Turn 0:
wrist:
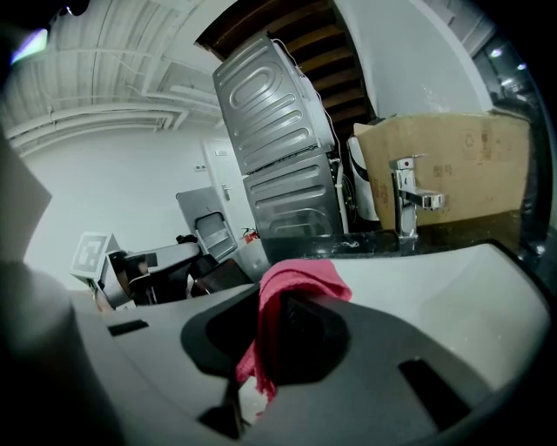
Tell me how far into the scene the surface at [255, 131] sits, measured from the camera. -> Around 62.1 cm.
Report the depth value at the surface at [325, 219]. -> Around 60.9 cm.
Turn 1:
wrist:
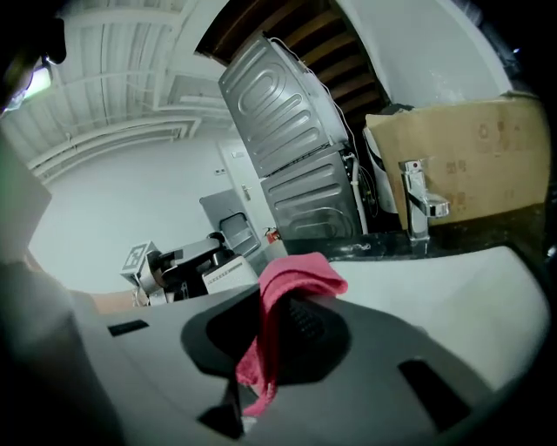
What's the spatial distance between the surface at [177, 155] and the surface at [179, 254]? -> Around 234.7 cm.
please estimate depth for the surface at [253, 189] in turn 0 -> Around 76.3 cm.
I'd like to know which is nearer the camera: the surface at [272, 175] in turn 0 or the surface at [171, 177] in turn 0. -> The surface at [272, 175] in turn 0.
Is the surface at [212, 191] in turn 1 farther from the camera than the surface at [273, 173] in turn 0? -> Yep.
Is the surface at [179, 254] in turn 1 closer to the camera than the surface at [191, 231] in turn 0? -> Yep.
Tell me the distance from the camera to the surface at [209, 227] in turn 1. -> Around 195.6 cm.
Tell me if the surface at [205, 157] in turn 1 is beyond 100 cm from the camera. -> Yep.
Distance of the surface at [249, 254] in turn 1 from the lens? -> Around 211.2 cm.
